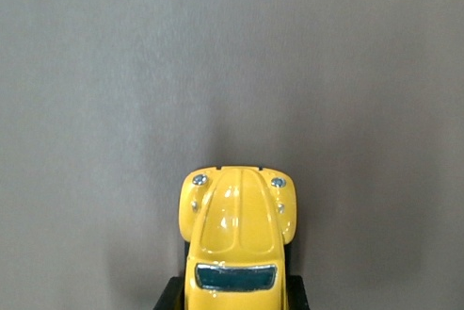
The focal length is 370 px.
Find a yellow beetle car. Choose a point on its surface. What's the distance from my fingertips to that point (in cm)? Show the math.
Where the fingertips would meet: pixel (235, 295), depth ≈ 16.4 cm
Yellow beetle car: pixel (237, 209), depth ≈ 13.2 cm
Forward = object depth − fingertip depth = 13.2 − 16.4 = -3.2 cm
Right of the fingertips ≈ 0.3 cm
Down from the fingertips ≈ -4.3 cm
Total distance = √(forward² + right² + down²) = √((-3.2)² + 0.3² + (-4.3)²) = 5.4 cm
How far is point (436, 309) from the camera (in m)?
0.16
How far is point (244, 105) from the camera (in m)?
0.15
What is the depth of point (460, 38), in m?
0.15
